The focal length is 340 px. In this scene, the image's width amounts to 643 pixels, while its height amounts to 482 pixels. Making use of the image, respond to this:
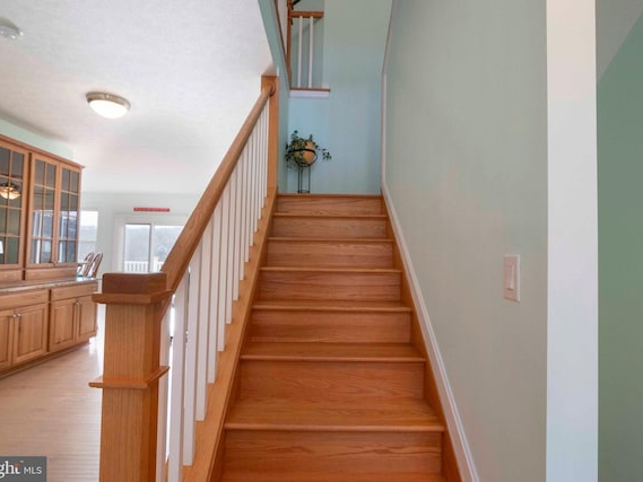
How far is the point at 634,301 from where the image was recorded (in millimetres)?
1385

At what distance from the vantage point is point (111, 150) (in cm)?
475

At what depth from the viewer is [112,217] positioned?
8.01 m

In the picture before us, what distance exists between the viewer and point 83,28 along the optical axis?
2058mm

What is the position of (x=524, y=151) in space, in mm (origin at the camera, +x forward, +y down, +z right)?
(878, -232, 529)

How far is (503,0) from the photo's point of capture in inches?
39.4

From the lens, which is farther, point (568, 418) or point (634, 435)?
point (634, 435)

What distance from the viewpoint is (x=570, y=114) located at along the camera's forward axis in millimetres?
787

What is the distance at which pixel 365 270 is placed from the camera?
7.04ft

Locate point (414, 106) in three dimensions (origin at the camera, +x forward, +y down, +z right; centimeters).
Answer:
(199, -78, 54)

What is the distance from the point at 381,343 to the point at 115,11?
2.32 meters

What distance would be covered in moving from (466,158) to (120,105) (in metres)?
3.05

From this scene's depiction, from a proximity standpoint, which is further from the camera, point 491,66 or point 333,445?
point 333,445

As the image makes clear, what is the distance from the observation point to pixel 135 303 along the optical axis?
0.73 meters

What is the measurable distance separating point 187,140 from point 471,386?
168 inches

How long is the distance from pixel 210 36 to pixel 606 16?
79.7 inches

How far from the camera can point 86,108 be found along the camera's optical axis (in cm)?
332

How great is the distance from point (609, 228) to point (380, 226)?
149 cm

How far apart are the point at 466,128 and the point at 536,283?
0.67 metres

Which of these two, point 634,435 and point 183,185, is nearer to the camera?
point 634,435

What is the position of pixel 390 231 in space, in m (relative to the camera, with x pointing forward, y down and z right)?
(2.56, -0.07, 0.52)

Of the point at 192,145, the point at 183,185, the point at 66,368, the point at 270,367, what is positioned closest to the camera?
the point at 270,367

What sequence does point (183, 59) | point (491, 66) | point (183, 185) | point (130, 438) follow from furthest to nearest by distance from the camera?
point (183, 185), point (183, 59), point (491, 66), point (130, 438)
